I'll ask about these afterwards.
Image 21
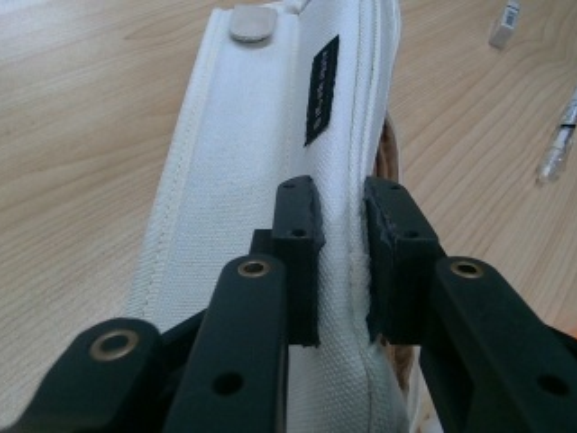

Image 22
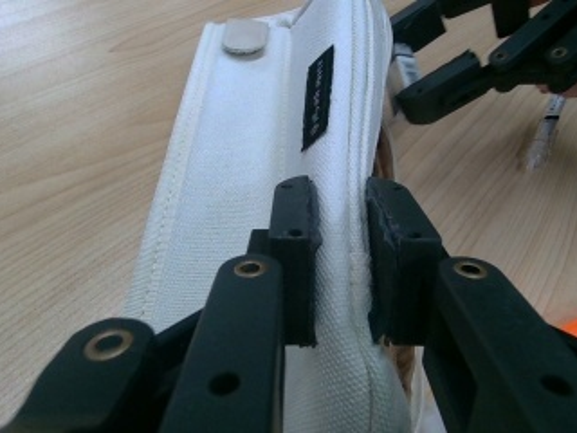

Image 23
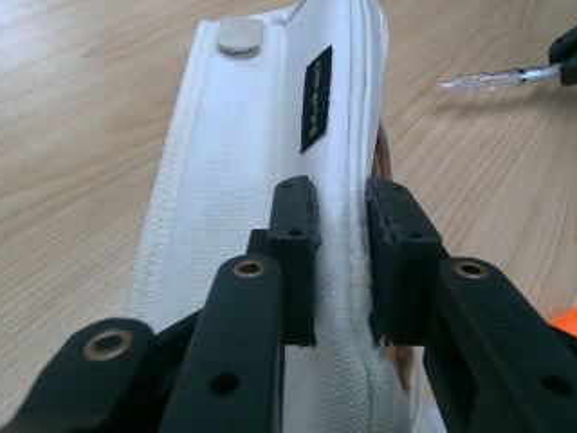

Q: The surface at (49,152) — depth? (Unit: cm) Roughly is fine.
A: 20 centimetres
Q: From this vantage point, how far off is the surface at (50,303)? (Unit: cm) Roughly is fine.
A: 16 centimetres
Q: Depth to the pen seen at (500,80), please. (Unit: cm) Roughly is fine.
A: 25 centimetres
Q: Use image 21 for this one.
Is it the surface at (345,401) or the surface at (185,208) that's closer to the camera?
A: the surface at (345,401)
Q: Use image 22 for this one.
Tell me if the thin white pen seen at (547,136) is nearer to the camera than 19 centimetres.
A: no
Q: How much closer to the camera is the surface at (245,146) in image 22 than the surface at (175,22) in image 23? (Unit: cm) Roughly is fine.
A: 6 centimetres
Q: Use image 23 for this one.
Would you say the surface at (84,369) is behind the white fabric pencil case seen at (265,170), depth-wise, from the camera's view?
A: no
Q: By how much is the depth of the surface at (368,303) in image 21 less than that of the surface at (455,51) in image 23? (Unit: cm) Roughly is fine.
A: 20 centimetres
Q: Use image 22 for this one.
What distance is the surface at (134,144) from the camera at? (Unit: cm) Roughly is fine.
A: 21 centimetres
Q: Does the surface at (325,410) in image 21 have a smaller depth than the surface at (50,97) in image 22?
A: yes
